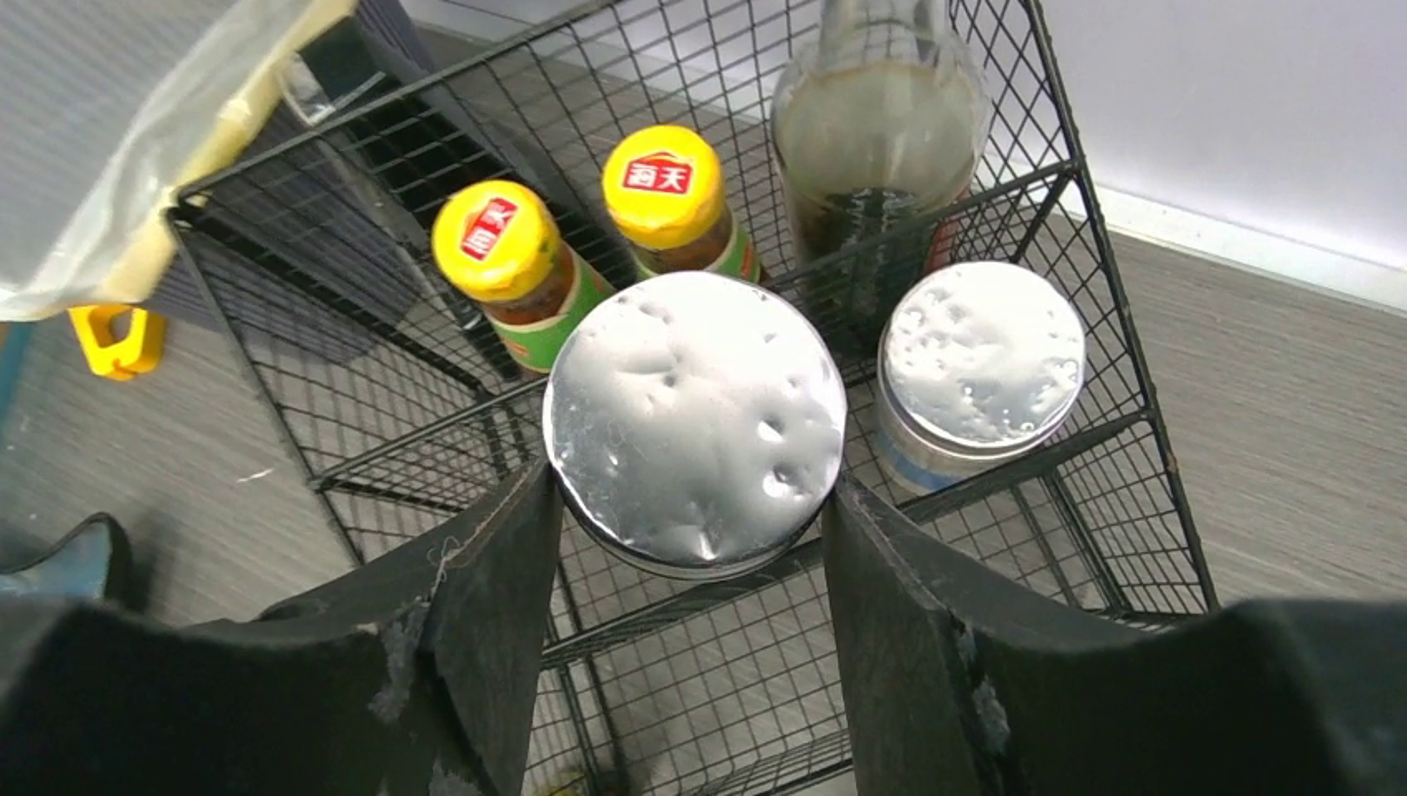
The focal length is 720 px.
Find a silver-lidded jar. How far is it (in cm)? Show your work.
Position in the image: (696, 388)
Edges: (628, 289), (765, 563)
Size in pixels = √((765 - 628)² + (563 - 289)²) = 306 px
Physical size ≈ 5.7 cm
Depth = focal length · physical size / size in pixels = 720 · 5.7 / 306 = 13.4 cm
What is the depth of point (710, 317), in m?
0.14
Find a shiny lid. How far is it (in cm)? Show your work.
Position in the image: (495, 241)
Edges: (452, 198), (539, 284)
Size in pixels = √((539 - 452)² + (284 - 198)²) = 122 px
Physical size ≈ 3.4 cm
Depth = focal length · physical size / size in pixels = 720 · 3.4 / 122 = 20.1 cm
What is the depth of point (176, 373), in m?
0.47
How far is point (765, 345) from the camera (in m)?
0.13
